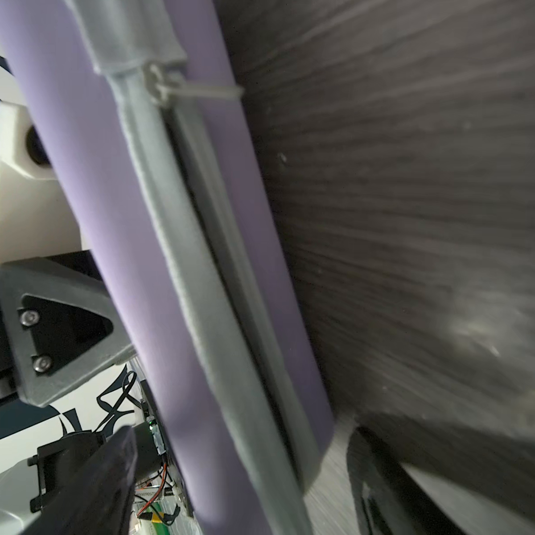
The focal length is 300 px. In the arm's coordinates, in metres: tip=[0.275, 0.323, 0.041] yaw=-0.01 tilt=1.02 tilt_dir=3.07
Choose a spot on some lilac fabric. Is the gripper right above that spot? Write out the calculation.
Lilac fabric: pixel (70, 101)
Going straight down, the gripper lands at: (255, 441)
Offset right in the picture ~ -0.024 m
Offset up in the picture ~ 0.089 m
Picture right, in the arm's axes = (cos(yaw), sin(yaw)) = (cos(-0.01), sin(-0.01)) = (1.000, -0.010)
Picture up, in the arm's axes = (-sin(yaw), cos(yaw)) = (0.010, 1.000)
Move = offset right * picture right + offset up * picture up = -0.024 * (1.000, -0.010) + 0.089 * (0.010, 1.000) = (-0.023, 0.089) m
Goal = tip + move = (0.275, 0.323) + (-0.023, 0.089) = (0.252, 0.412) m
Distance to move = sqrt((-0.023)**2 + 0.089**2) = 0.092 m
Lined up (within 0.02 m)? 0.092 >= 0.02, so no
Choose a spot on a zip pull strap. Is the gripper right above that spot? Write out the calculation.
Zip pull strap: pixel (166, 88)
Going straight down, the gripper lands at: (255, 441)
Offset right in the picture ~ -0.014 m
Offset up in the picture ~ 0.092 m
Picture right, in the arm's axes = (cos(yaw), sin(yaw)) = (cos(-0.01), sin(-0.01)) = (1.000, -0.010)
Picture up, in the arm's axes = (-sin(yaw), cos(yaw)) = (0.010, 1.000)
Move = offset right * picture right + offset up * picture up = -0.014 * (1.000, -0.010) + 0.092 * (0.010, 1.000) = (-0.013, 0.092) m
Goal = tip + move = (0.275, 0.323) + (-0.013, 0.092) = (0.262, 0.415) m
Distance to move = sqrt((-0.013)**2 + 0.092**2) = 0.093 m
Lined up (within 0.02 m)? 0.093 >= 0.02, so no
